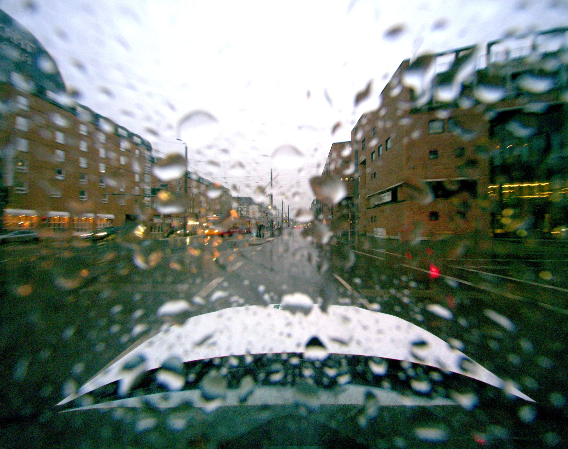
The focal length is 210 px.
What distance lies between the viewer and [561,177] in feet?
61.0

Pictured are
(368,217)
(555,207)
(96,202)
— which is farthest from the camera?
(96,202)

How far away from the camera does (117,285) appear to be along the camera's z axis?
213 inches

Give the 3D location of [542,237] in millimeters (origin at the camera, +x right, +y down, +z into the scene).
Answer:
(23202, 1292, 19343)

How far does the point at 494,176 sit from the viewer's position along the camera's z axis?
2167 centimetres

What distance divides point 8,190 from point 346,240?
38761 millimetres

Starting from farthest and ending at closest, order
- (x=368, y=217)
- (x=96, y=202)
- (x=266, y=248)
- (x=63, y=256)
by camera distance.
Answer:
(x=96, y=202)
(x=368, y=217)
(x=266, y=248)
(x=63, y=256)

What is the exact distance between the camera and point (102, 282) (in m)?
5.60

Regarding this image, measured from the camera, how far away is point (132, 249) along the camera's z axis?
20.8 m

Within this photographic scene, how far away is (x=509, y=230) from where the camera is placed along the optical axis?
68.7ft

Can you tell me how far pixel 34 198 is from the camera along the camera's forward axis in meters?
29.4

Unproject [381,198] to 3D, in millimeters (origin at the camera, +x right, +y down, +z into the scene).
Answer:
(13447, -3464, 30439)

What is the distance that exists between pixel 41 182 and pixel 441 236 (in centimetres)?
5172

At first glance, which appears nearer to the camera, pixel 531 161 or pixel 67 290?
pixel 67 290

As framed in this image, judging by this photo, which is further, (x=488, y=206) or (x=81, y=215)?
(x=81, y=215)

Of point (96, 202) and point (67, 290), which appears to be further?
point (96, 202)

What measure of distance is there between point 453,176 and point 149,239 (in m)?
32.6

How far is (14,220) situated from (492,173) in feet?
187

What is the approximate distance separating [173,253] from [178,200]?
5907cm

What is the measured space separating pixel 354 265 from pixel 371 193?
28501 millimetres

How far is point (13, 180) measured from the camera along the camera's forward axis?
26.6 meters

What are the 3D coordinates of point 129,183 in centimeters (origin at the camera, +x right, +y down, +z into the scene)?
(-3392, -843, 4549)

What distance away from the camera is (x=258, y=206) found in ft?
58.5
